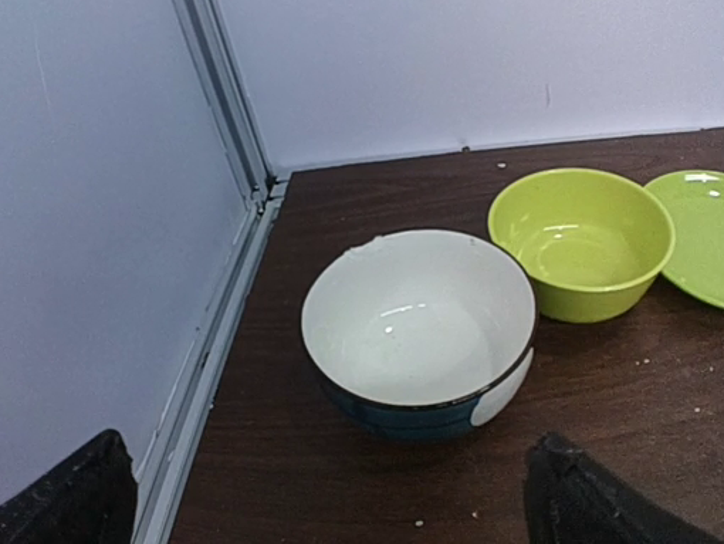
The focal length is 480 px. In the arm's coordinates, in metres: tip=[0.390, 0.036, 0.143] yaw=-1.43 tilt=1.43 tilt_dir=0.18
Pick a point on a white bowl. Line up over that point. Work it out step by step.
White bowl: pixel (419, 324)
Where the gripper would land: below the image
Offset right in the image ≈ 0.028 m
Offset up in the image ≈ 0.134 m
Image right, in the arm's axes = (cos(yaw), sin(yaw)) = (cos(-1.43), sin(-1.43)) = (0.140, -0.990)
Image up, in the arm's axes = (-sin(yaw), cos(yaw)) = (0.990, 0.140)
Move = offset right * image right + offset up * image up = 0.028 * (0.140, -0.990) + 0.134 * (0.990, 0.140) = (0.137, -0.009) m
New position = tip + move = (0.390, 0.036) + (0.137, -0.009) = (0.527, 0.027) m
Length of the move = sqrt(0.137^2 + (-0.009)^2) = 0.137 m
Lined up before the move (within 0.02 m)? 0.137 >= 0.02, so no
